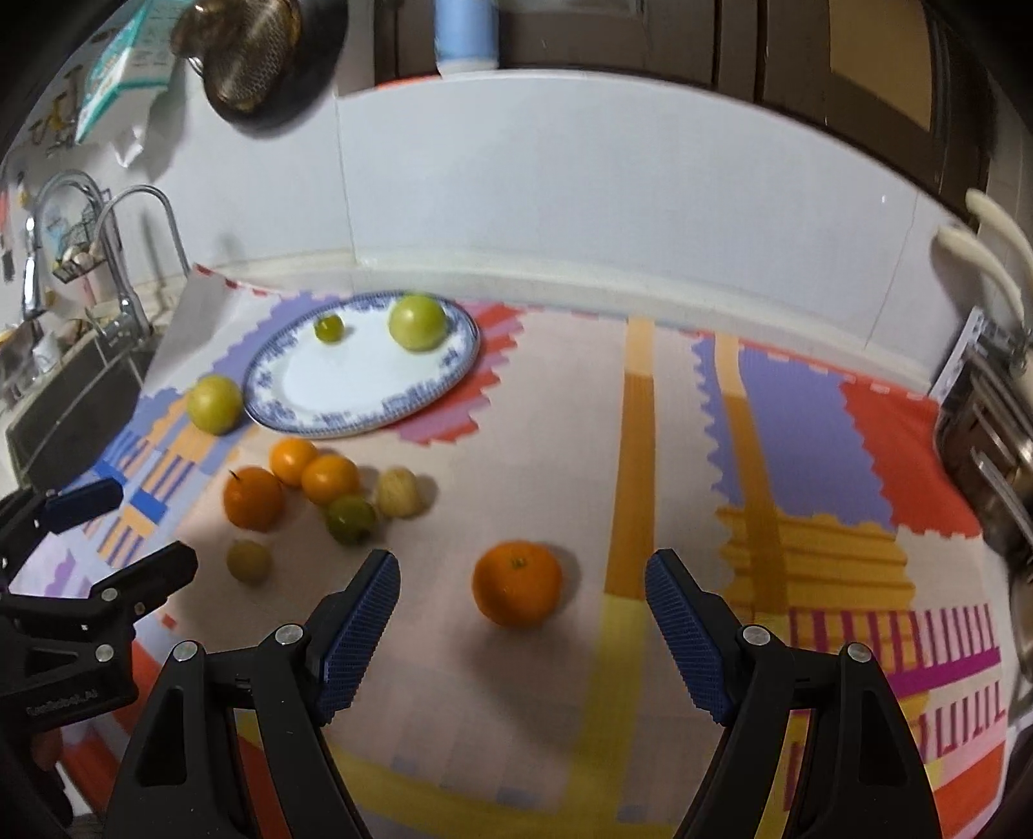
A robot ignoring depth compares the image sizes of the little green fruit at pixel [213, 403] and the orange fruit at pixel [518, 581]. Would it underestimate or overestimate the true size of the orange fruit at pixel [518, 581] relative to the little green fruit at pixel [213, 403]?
Overestimate.
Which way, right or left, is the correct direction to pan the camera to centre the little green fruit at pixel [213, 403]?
Left.
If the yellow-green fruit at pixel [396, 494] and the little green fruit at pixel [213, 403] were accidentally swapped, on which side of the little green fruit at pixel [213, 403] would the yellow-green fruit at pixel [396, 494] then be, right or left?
Left.
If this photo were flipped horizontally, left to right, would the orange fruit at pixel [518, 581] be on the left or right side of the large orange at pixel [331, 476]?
Left.
